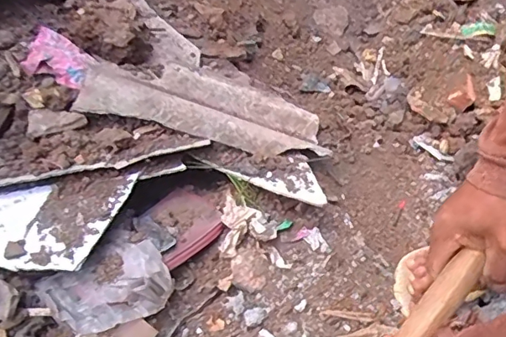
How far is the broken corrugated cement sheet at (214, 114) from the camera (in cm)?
68.1
